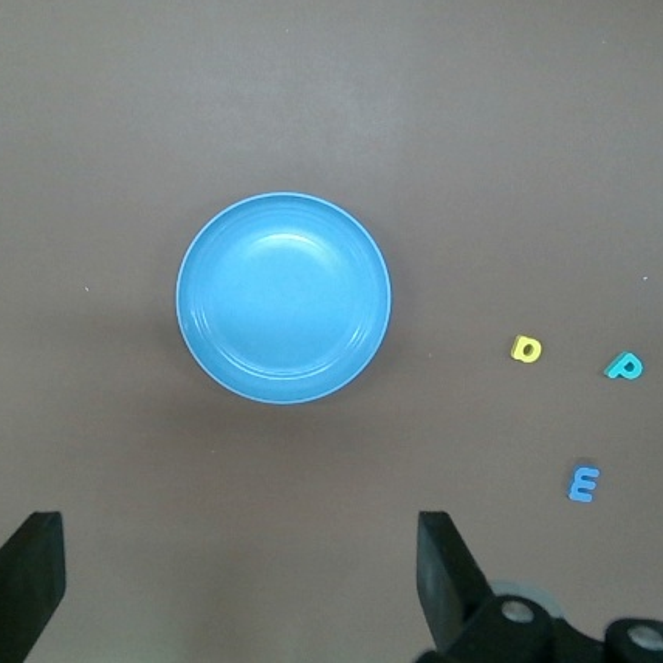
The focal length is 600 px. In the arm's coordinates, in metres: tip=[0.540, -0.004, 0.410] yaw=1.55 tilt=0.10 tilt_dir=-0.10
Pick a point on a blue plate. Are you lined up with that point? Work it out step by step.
Blue plate: at (284, 276)
Going straight down, the gripper lands at: (273, 281)
Gap right in the image ≈ 0.011 m
Gap up in the image ≈ 0.004 m
Image right, in the arm's axes = (cos(yaw), sin(yaw)) = (cos(1.55), sin(1.55)) = (0.021, 1.000)
Image up, in the arm's axes = (-sin(yaw), cos(yaw)) = (-1.000, 0.021)
Move = gap right · image right + gap up · image up = 0.011 · (0.021, 1.000) + 0.004 · (-1.000, 0.021) = (-0.004, 0.011) m
New position = tip + move = (0.540, -0.004) + (-0.004, 0.011) = (0.536, 0.007) m
Length of the move = √((-0.004)² + 0.011²) = 0.012 m
Lined up (within 0.02 m)? 0.012 < 0.02, so yes
